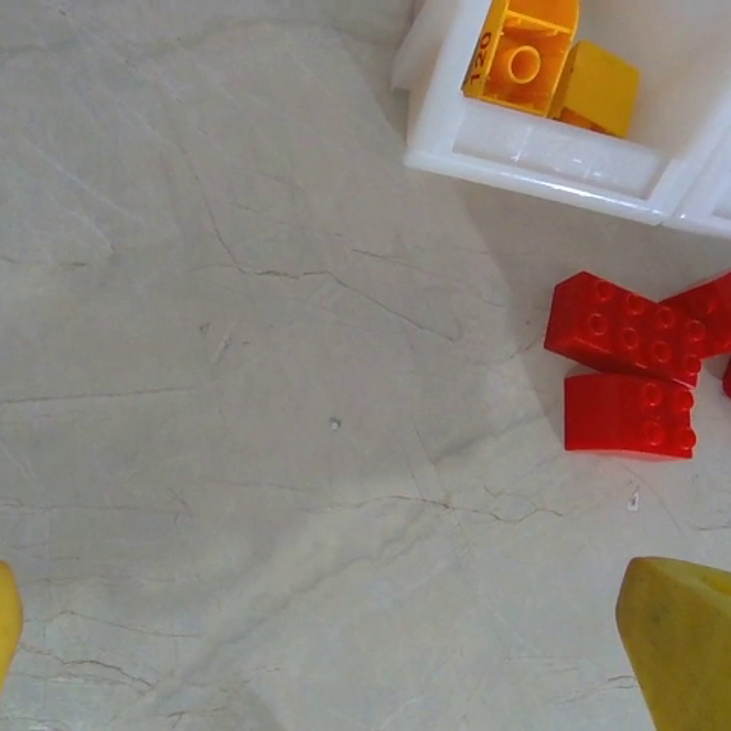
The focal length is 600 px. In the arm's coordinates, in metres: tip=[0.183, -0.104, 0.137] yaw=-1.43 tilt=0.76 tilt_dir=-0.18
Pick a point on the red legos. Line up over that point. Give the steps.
Red legos: pixel (626, 328)
Going straight down, the gripper lands at: (212, 557)
Error right in the image ≈ 0.164 m
Error up in the image ≈ 0.089 m
Image right, in the arm's axes = (cos(yaw), sin(yaw)) = (cos(-1.43), sin(-1.43)) = (0.140, -0.990)
Image up, in the arm's axes = (-sin(yaw), cos(yaw)) = (0.990, 0.140)
Move = error right × image right + error up × image up = 0.164 × (0.140, -0.990) + 0.089 × (0.990, 0.140) = (0.111, -0.150) m
Target = tip + move = (0.183, -0.104) + (0.111, -0.150) = (0.294, -0.254) m
Distance to move = √(0.111² + (-0.150)²) = 0.187 m
Lined up before the move (within 0.02 m)? 0.187 ≥ 0.02, so no
